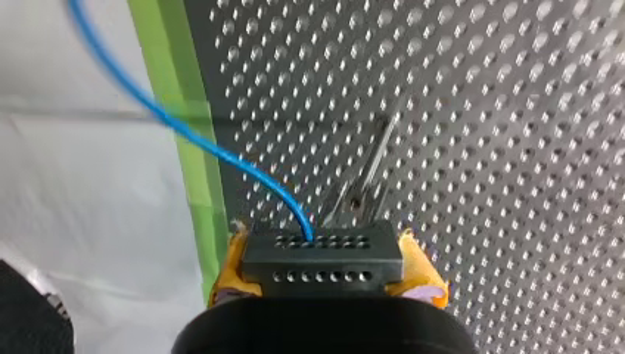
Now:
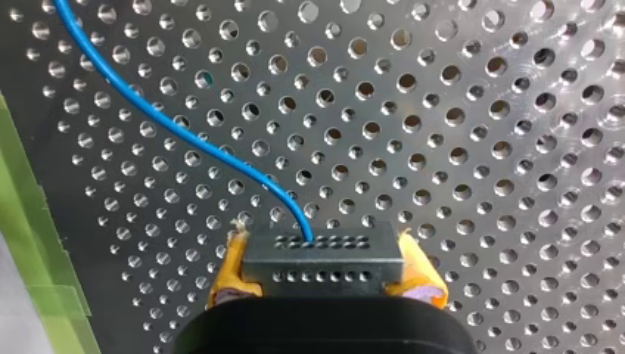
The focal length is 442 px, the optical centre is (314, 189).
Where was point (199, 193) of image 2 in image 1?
hidden
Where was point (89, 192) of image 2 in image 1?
hidden
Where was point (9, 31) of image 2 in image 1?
[238, 181]
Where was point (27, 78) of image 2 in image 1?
[242, 205]
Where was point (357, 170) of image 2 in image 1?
hidden
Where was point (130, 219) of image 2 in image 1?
hidden
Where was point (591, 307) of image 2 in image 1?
out of view
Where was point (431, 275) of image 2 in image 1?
on the gripper
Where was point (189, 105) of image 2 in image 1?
hidden
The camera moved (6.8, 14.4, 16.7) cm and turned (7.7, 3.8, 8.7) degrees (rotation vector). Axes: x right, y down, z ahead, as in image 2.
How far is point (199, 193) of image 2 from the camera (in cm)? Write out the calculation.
Same point in image 1: hidden, so can't triangulate
Estimated depth ≈ 25.6 cm
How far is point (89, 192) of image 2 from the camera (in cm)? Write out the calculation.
Same point in image 1: hidden, so can't triangulate
Estimated depth ≈ 26.8 cm
